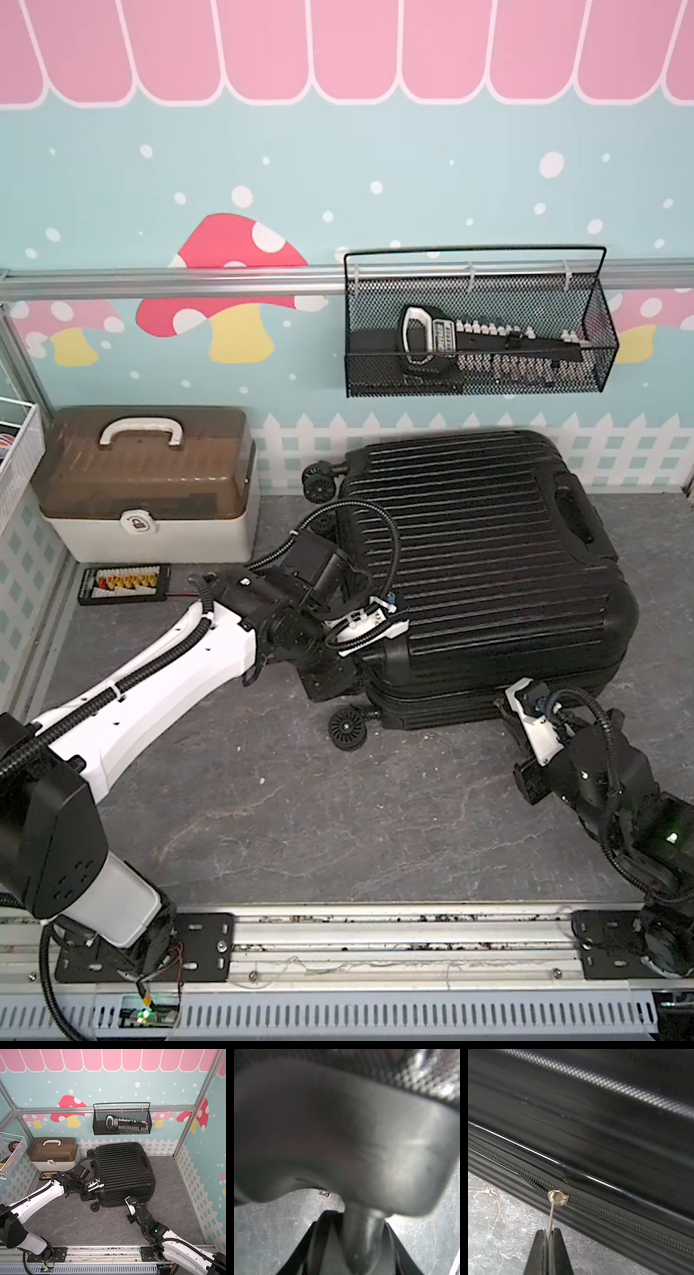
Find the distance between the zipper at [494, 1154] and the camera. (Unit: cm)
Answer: roughly 10.5 cm
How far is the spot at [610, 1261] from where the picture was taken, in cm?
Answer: roughly 20.8 cm
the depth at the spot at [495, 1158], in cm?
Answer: roughly 10.8 cm
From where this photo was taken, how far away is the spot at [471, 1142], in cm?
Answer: roughly 10.4 cm
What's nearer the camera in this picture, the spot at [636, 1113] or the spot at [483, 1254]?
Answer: the spot at [636, 1113]
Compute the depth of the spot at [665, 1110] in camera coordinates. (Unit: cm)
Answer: roughly 6.1 cm
